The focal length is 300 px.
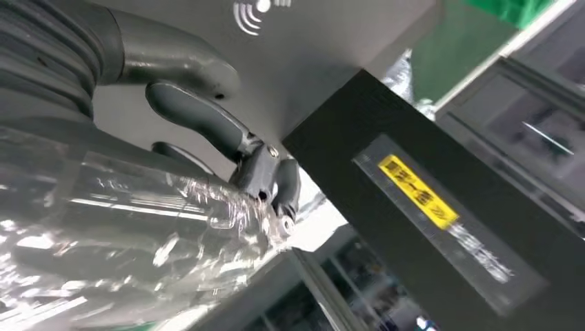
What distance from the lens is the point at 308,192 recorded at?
1.630 ft

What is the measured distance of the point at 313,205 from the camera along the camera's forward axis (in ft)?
1.681

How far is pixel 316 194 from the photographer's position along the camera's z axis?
0.506 metres
